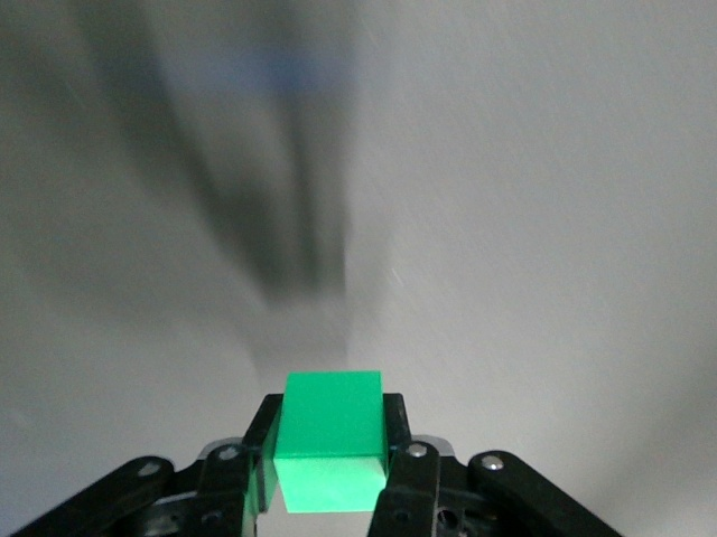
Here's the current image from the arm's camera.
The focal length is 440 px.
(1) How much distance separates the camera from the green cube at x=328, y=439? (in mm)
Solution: Roughly 134 millimetres
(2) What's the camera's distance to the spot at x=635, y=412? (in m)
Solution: Roughly 0.277 metres
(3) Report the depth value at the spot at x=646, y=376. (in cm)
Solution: Roughly 25.3 centimetres
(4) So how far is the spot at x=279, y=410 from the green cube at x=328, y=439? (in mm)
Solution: Roughly 23 millimetres
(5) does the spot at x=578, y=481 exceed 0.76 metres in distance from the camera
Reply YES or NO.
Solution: NO
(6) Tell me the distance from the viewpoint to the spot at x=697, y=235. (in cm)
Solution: Roughly 18.8 centimetres
